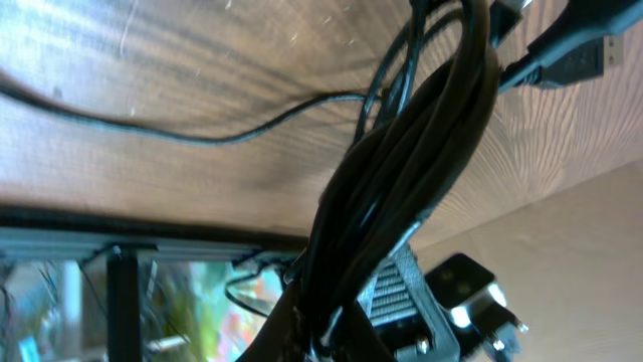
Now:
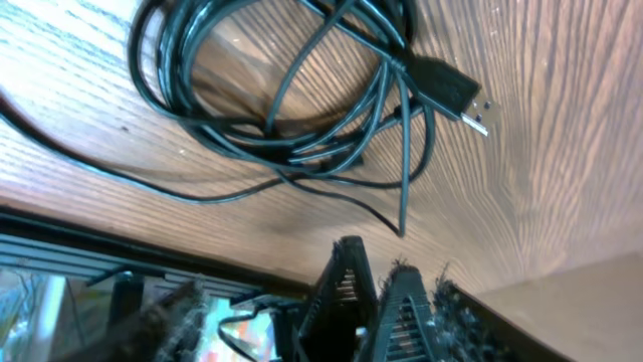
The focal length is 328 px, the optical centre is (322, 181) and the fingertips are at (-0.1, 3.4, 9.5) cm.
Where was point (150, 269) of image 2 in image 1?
[139, 244]
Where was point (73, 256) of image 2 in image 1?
[52, 240]
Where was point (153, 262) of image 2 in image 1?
[141, 235]
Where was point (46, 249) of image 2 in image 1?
[19, 237]
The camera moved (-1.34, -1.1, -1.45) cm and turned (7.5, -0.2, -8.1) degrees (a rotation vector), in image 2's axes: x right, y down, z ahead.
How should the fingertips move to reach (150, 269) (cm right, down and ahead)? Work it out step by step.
Match in image 1: (139, 244)
Lens distortion: small
With the camera's turn undone = (139, 244) rotated by (-7.5, 0.2, 8.1) degrees = (125, 262)
Parallax in x = 125 - 150 = -25 px
Pixels from centre = 125 - 322 = -197 px
Depth = (focal length * move right - pixels from centre * move ahead) / parallax = (328 * (-1.34) - (-197) * (-1.45)) / (-25) = (-439.52 - 285.65) / (-25) = -725.17 / (-25) = 29.0 cm
Right of the camera ~ -15.4 cm
Down from the camera ~ 7.9 cm
Offset = (right, down, depth) - fingertips = (-15.4, 7.9, 29.0) - (-0.1, 3.4, 9.5) = (-15.3, 4.5, 19.5) cm
Between the fingers? no
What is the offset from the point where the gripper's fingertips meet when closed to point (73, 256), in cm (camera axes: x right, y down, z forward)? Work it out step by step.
Match in image 1: (52, 240)
Lens distortion: small
With the camera's turn undone = (52, 240) rotated by (-7.5, 0.2, 8.1) degrees = (38, 245)
Parallax in x = 38 - 73 = -35 px
Pixels from centre = 38 - 322 = -284 px
Depth = (focal length * move right - pixels from centre * move ahead) / parallax = (328 * (-1.34) - (-284) * (-1.45)) / (-35) = (-439.52 - 411.8) / (-35) = -851.32 / (-35) = 24.3 cm
Right of the camera ~ -18.7 cm
Down from the camera ~ 5.7 cm
Offset = (right, down, depth) - fingertips = (-18.7, 5.7, 24.3) - (-0.1, 3.4, 9.5) = (-18.6, 2.3, 14.8) cm
Between the fingers? no
